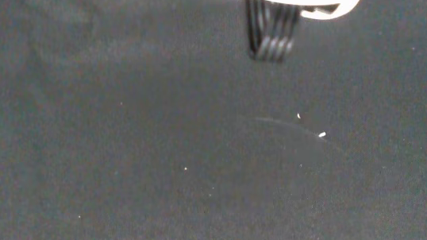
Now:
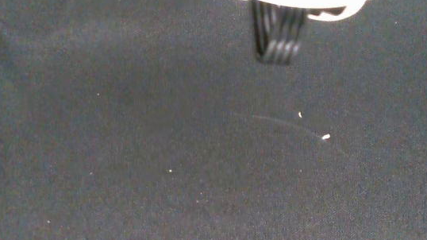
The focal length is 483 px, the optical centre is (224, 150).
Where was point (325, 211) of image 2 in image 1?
[324, 201]
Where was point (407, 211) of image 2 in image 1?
[397, 199]
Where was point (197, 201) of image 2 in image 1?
[209, 195]
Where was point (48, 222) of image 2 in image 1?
[79, 217]
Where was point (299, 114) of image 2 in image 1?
[298, 116]
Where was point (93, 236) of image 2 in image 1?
[118, 229]
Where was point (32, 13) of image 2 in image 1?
[64, 35]
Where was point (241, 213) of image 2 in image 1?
[249, 205]
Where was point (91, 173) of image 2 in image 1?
[116, 173]
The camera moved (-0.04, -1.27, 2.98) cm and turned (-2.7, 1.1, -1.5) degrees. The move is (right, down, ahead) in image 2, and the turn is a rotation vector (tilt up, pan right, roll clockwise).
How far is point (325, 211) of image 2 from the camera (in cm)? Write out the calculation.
In image 1: (324, 201)
Lens distortion: small
Corrected for the turn = (324, 201) rotated by (2.7, -1.1, 1.5) degrees = (313, 180)
Parallax in y = 180 - 211 = -31 px
Pixels from centre = 180 - 150 = 30 px
Depth = (focal length * move down - pixels from centre * move ahead) / parallax = (483 * (-1.27) - 30 * 2.98) / (-31) = (-613.41 - 89.4) / (-31) = -702.81 / (-31) = 22.7 cm
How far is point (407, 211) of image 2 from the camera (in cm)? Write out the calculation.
In image 1: (397, 199)
Lens distortion: small
Corrected for the turn = (397, 199) rotated by (2.7, -1.1, 1.5) degrees = (385, 180)
Parallax in y = 180 - 211 = -31 px
Pixels from centre = 180 - 150 = 30 px
Depth = (focal length * move down - pixels from centre * move ahead) / parallax = (483 * (-1.27) - 30 * 2.98) / (-31) = (-613.41 - 89.4) / (-31) = -702.81 / (-31) = 22.7 cm
